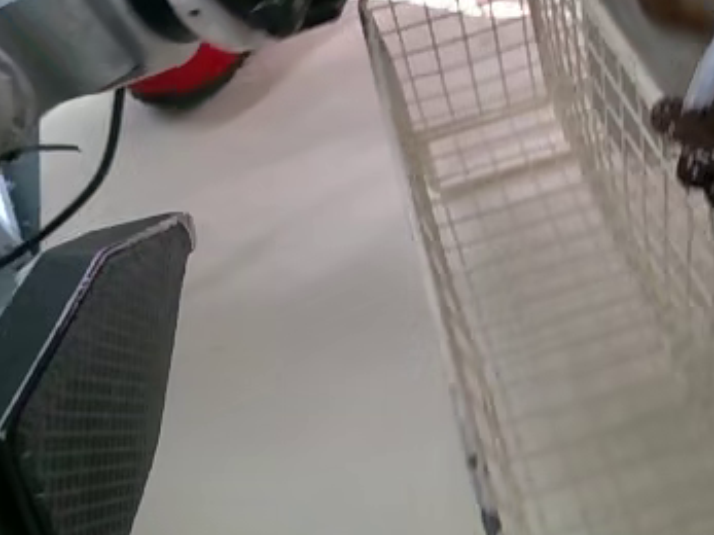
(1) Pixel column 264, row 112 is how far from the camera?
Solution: 18.0 inches.
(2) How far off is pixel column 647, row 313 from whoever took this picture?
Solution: 12.2 inches.
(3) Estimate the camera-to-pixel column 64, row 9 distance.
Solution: 11.3 inches.
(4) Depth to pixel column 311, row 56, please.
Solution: 18.8 inches.
